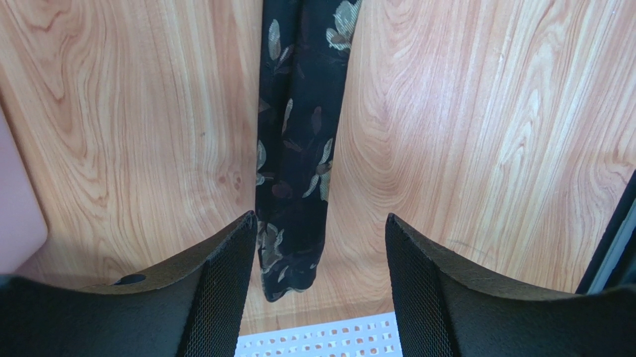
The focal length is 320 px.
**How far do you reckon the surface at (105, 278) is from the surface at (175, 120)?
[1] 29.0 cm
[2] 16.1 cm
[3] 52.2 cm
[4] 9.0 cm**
[2]

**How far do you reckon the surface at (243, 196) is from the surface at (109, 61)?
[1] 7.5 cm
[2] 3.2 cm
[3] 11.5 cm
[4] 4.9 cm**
[3]

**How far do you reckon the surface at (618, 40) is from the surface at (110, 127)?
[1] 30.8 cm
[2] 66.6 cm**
[1]

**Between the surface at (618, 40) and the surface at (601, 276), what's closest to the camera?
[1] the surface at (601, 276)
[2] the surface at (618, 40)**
[2]

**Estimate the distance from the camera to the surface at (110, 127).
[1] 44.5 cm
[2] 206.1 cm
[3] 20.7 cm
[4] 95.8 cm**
[3]

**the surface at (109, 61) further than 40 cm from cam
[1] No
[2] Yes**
[1]

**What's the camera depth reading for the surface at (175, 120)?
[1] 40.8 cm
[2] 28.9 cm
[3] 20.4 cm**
[3]

